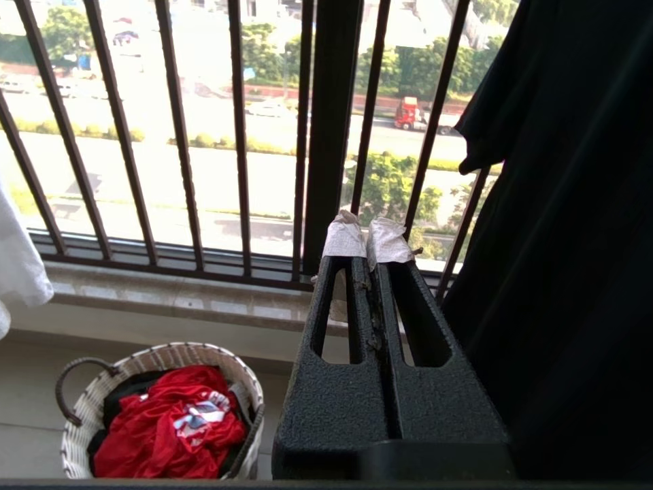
[request] Let me know the depth of the red cloth at pixel (169,426).
a) 0.24 m
b) 0.43 m
c) 0.13 m
d) 0.77 m
[reply] d) 0.77 m
[request] Could you check if the spot at (121,233) is closer to the camera than 0.6 m?
a) Yes
b) No
[reply] b) No
[request] Can you measure the spot at (154,278) to the red cloth at pixel (169,426)?
a) 0.16 m
b) 0.33 m
c) 0.67 m
[reply] c) 0.67 m
[request] Is the spot at (436,248) more distant from the camera than 3 m?
a) No
b) Yes
[reply] a) No
[request] Which has the lower depth value, the spot at (56,275) or the spot at (88,141)?
a) the spot at (56,275)
b) the spot at (88,141)
[reply] b) the spot at (88,141)
[request] Can you tell how far the spot at (154,278) is from the camera?
a) 2.48 m
b) 1.36 m
[reply] b) 1.36 m
[request] the spot at (189,301) further than 3 m from cam
a) Yes
b) No
[reply] b) No
